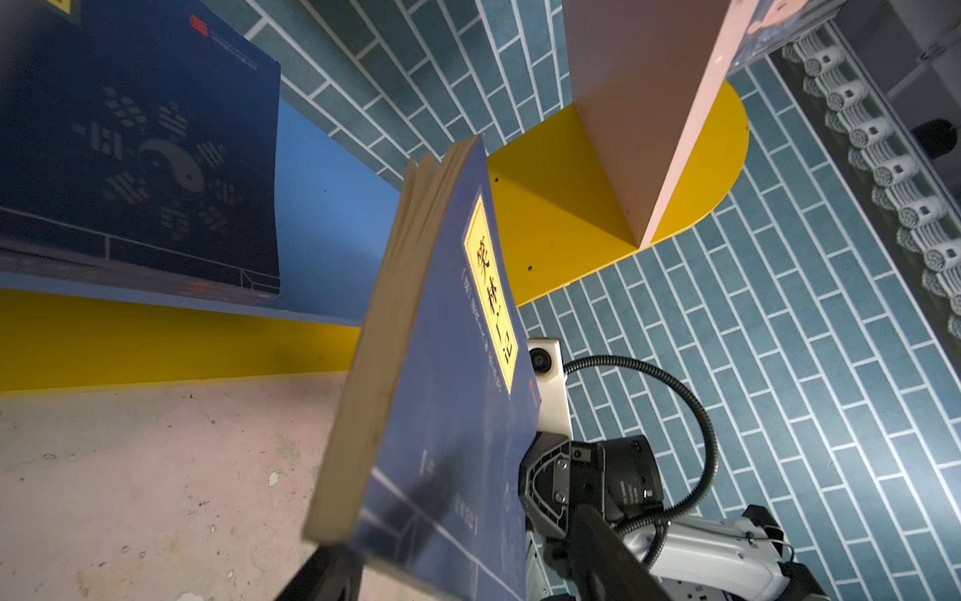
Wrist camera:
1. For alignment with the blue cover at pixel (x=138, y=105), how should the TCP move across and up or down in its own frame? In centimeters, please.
13.5 centimeters to the left / 10.3 centimeters up
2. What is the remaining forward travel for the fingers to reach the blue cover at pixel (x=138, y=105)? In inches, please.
approx. 4.2 inches
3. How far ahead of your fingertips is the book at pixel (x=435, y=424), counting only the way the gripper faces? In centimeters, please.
approx. 0.8 centimeters
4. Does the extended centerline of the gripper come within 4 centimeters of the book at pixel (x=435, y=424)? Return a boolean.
true
